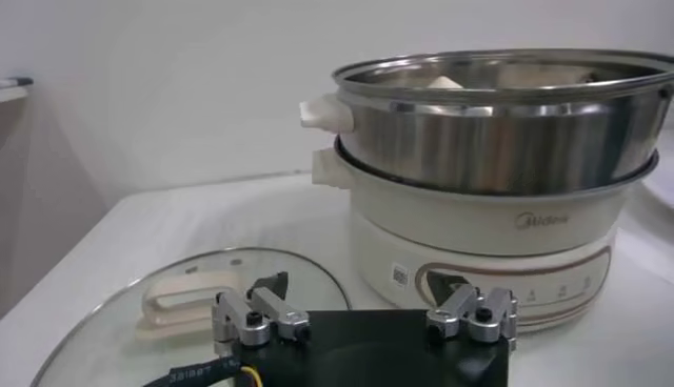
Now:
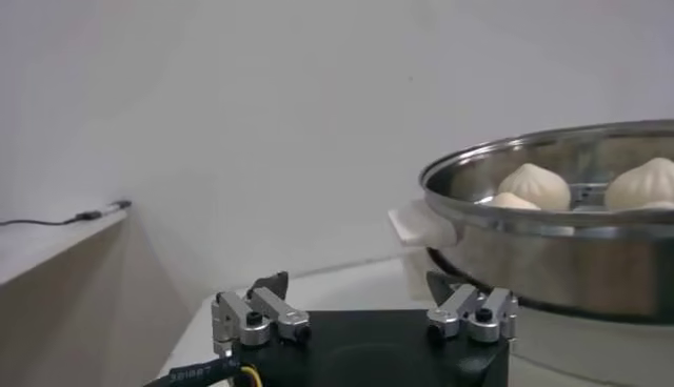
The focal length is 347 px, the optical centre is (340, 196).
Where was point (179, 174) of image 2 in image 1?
[92, 55]
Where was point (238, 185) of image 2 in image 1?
[161, 77]
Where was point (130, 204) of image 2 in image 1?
[31, 82]
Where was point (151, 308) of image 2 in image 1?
[63, 200]
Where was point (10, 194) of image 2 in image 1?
out of view
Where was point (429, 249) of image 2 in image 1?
[334, 142]
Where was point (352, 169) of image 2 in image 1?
[283, 75]
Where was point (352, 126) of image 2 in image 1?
[286, 28]
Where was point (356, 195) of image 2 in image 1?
[286, 103]
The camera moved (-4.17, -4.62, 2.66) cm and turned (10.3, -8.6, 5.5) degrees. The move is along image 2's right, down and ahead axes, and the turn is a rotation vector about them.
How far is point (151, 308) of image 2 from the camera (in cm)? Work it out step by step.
In image 1: (63, 200)
Lens distortion: small
Without the rotation = (63, 200) rotated by (-10.3, 8.6, -5.5) degrees = (139, 282)
Parallax in y = 282 − 308 = -26 px
Pixels from centre = 282 − 196 = 86 px
Depth = (focal length × move down − pixels from centre × move ahead) ÷ parallax = (347 × (-4.62) − 86 × 2.66) ÷ (-26) = (-1603.14 − 228.76) ÷ (-26) = -1831.9 ÷ (-26) = 70.5 cm
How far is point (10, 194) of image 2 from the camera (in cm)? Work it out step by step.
In image 1: out of view, so can't triangulate
Depth by eye ≈ 62.6 cm
